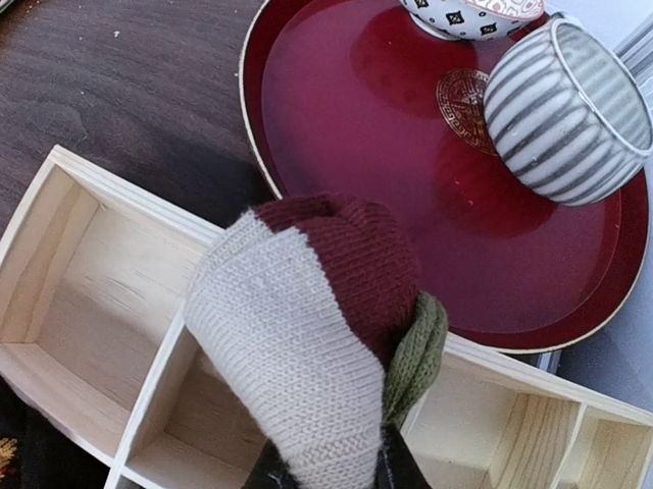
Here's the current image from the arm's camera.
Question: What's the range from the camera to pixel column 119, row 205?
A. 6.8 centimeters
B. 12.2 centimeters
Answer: B

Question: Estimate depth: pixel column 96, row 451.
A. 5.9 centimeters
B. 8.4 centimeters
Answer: B

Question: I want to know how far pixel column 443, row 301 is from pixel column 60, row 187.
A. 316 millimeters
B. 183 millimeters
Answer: B

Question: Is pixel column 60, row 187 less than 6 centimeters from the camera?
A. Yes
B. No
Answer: B

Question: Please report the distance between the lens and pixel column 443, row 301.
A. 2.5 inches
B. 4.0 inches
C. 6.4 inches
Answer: C

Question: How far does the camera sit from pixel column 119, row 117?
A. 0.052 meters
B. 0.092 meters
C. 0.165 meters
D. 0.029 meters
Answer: C

